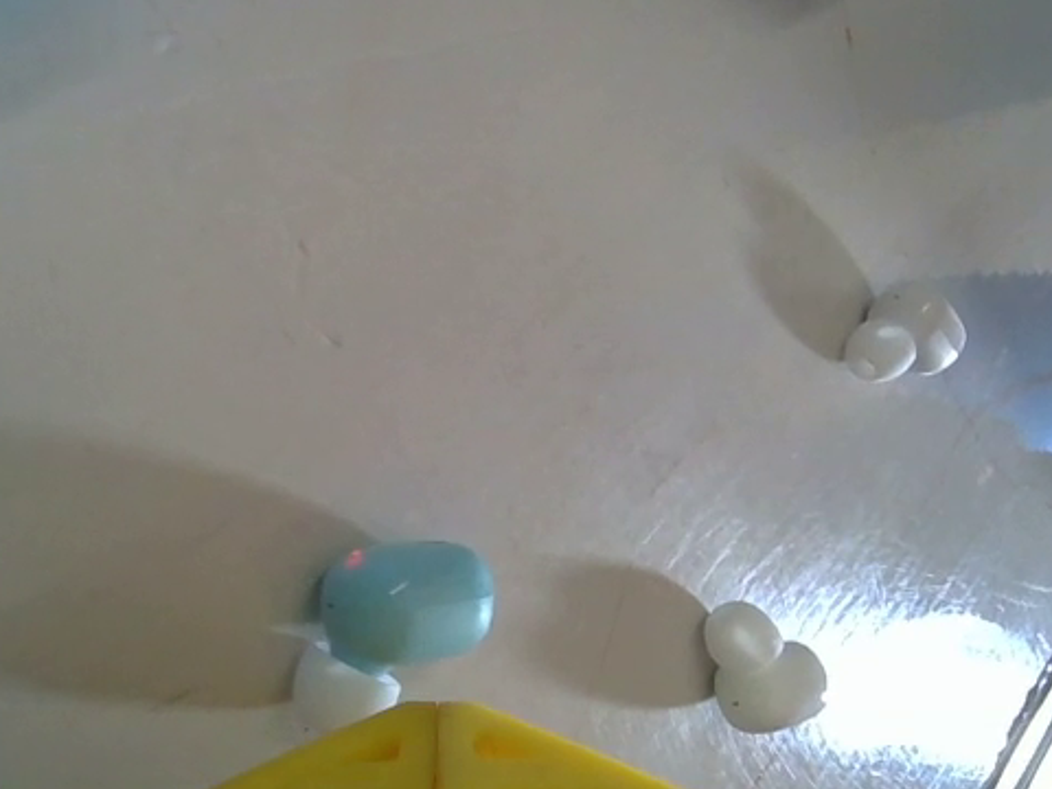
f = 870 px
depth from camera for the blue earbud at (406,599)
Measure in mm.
97 mm
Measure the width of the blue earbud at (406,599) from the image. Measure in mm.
14 mm
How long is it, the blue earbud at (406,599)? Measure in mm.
21 mm
